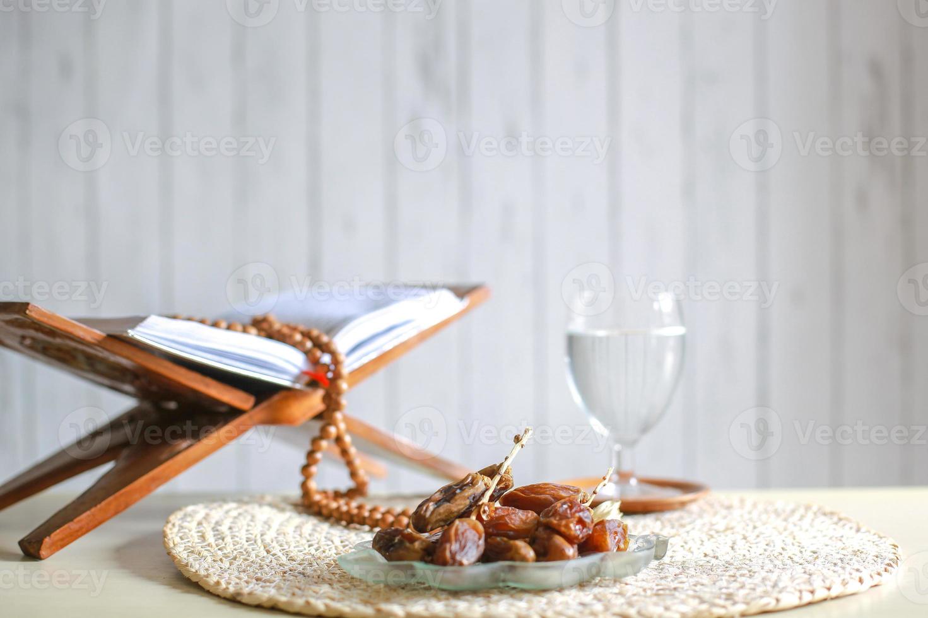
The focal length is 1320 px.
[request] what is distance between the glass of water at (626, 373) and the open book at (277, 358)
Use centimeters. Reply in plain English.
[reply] Taking depth into account, the glass of water at (626, 373) and the open book at (277, 358) are 21.7 cm apart.
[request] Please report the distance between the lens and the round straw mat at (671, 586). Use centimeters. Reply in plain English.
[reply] The estimated depth of the round straw mat at (671, 586) from the camera is 64.4 cm.
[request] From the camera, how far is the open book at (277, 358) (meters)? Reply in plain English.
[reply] From the lens, the open book at (277, 358) is about 0.820 m away.
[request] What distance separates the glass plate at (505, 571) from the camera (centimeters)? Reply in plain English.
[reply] The distance between the lens and the glass plate at (505, 571) is 61.5 cm.
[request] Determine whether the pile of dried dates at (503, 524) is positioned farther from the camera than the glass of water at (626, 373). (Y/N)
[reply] N
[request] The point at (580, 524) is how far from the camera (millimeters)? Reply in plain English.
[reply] The point at (580, 524) sits 631 mm from the camera.
